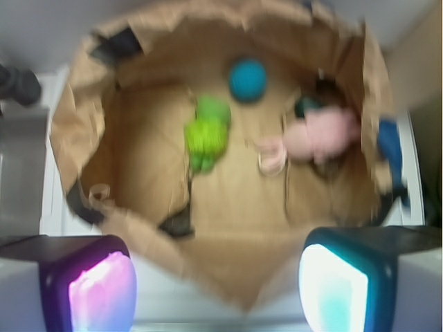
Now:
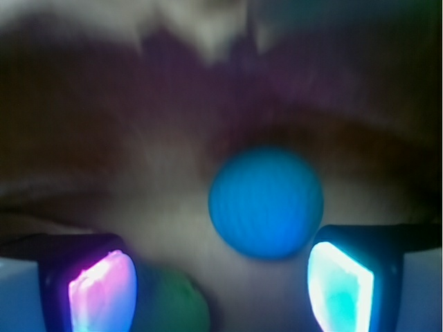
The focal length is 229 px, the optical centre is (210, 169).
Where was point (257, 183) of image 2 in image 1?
[246, 70]
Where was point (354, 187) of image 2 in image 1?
[279, 83]
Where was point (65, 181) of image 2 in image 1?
[163, 76]
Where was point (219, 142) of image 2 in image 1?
[231, 61]
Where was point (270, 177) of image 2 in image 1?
[250, 68]
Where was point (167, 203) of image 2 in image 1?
[208, 87]
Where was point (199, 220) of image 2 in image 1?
[221, 93]
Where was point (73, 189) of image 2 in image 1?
[166, 80]
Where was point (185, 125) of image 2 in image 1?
[221, 53]
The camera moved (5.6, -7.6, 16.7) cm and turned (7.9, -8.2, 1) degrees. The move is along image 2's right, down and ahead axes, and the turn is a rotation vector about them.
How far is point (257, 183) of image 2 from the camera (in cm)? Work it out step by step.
Same point in image 1: (246, 70)
Lens distortion: small
Without the rotation = (246, 70) rotated by (-7.9, 8.2, -1) degrees = (277, 102)
Parallax in y = 102 - 183 = -81 px
Pixels from centre = 102 - 169 = -67 px
Depth = (focal length × move down - pixels from centre × move ahead) / parallax = (229 × (-7.6) - (-67) × 16.7) / (-81) = (-1740.4 - (-1118.9)) / (-81) = -621.5 / (-81) = 7.7 cm
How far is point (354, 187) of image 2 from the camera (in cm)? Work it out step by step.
Same point in image 1: (279, 83)
Lens distortion: small
Without the rotation = (279, 83) rotated by (-7.9, 8.2, -1) degrees = (312, 112)
Parallax in y = 112 - 187 = -75 px
Pixels from centre = 112 - 169 = -57 px
Depth = (focal length × move down - pixels from centre × move ahead) / parallax = (229 × (-7.6) - (-57) × 16.7) / (-75) = (-1740.4 - (-951.9)) / (-75) = -788.5 / (-75) = 10.5 cm
